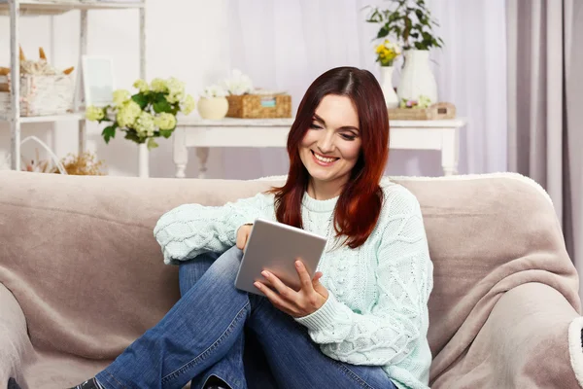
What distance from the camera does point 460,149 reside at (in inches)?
160

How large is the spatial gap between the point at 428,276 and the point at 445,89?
96.9 inches

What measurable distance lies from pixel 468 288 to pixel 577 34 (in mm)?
1933

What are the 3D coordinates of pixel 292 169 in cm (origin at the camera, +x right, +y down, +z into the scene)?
(0, -6, 188)

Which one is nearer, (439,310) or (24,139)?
(439,310)

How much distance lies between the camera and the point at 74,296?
1.99 meters

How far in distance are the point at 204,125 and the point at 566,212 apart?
163cm

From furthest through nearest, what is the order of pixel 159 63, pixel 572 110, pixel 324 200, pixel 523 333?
1. pixel 159 63
2. pixel 572 110
3. pixel 324 200
4. pixel 523 333

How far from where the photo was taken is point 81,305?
6.52 ft

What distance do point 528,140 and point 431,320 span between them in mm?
1975

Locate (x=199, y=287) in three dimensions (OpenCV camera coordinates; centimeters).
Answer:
(-18, 18, 162)

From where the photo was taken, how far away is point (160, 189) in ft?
6.68

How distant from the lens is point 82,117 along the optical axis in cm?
360

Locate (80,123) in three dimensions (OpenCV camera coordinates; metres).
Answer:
(-1.01, -0.34, 3.90)

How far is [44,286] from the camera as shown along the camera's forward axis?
1.99 m

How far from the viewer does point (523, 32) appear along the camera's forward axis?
143 inches

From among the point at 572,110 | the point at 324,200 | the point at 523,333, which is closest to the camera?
the point at 523,333

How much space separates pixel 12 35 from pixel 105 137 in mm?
608

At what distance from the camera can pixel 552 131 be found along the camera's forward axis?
3.47m

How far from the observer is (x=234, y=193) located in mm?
2025

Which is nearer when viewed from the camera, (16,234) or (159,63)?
(16,234)

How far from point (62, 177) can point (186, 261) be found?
49cm
